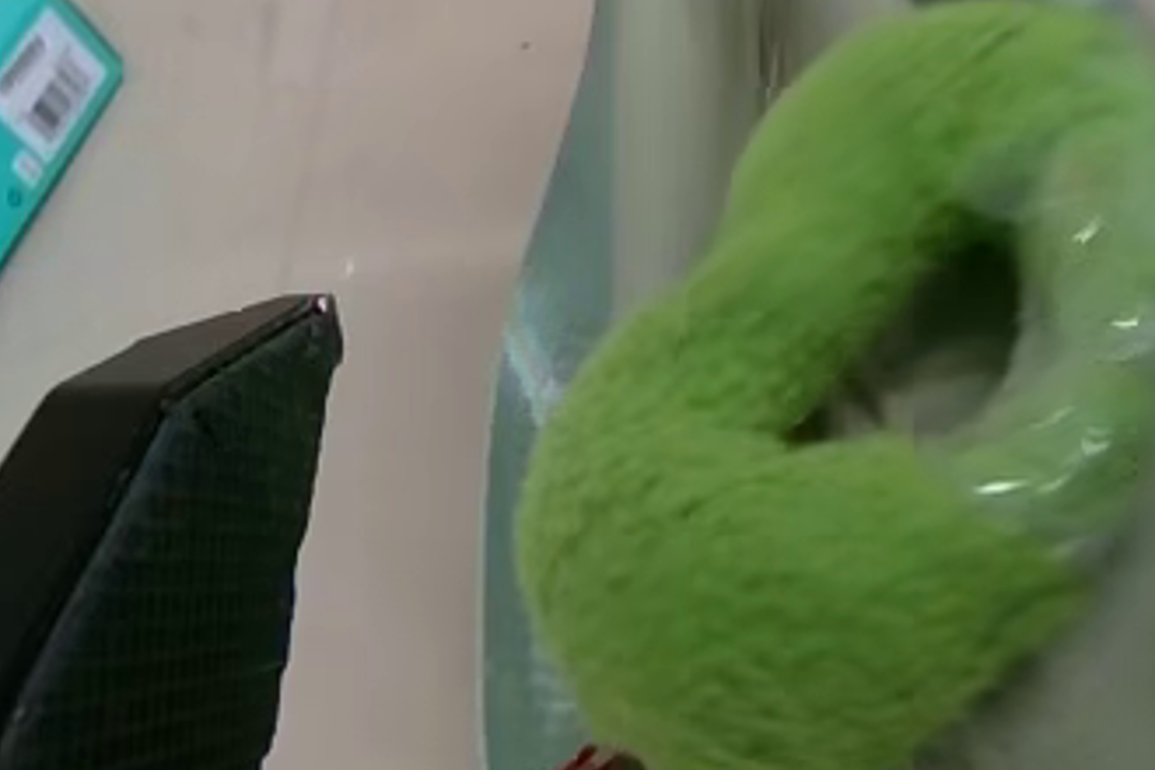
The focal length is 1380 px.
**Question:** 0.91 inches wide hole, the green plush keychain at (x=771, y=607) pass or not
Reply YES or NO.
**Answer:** NO

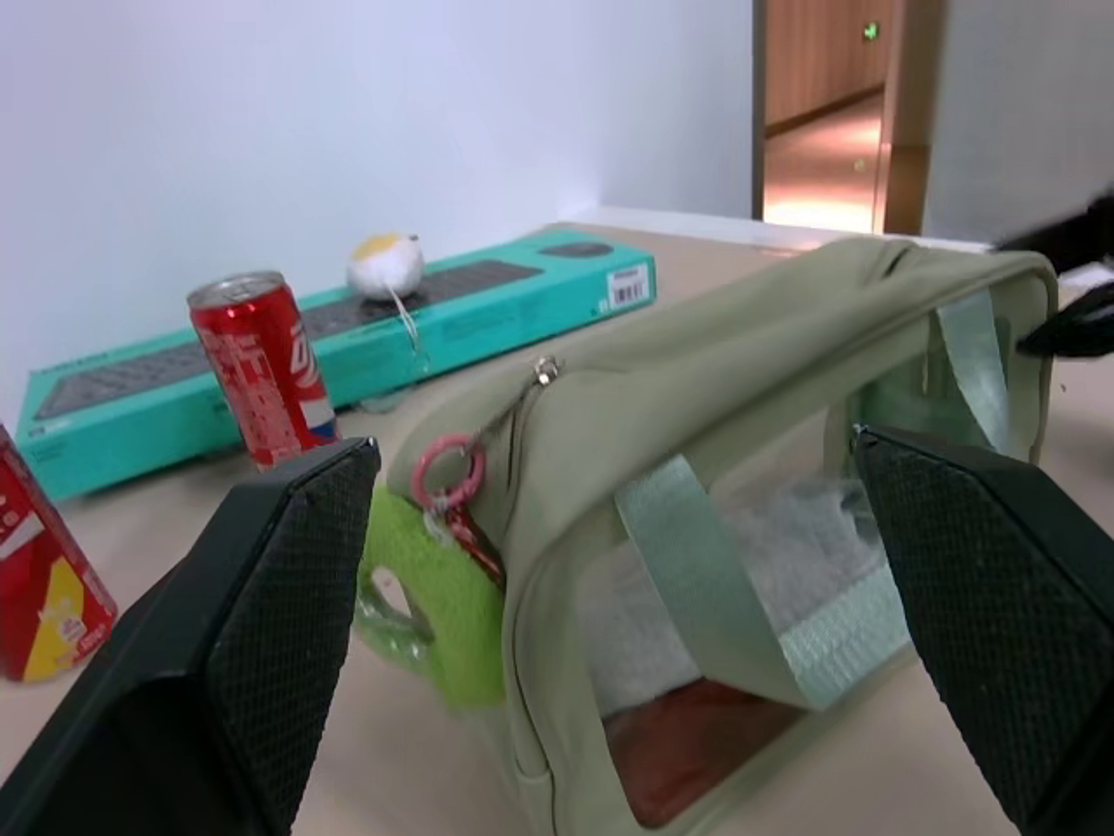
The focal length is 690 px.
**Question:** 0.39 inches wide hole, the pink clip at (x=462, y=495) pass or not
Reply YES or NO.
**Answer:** NO

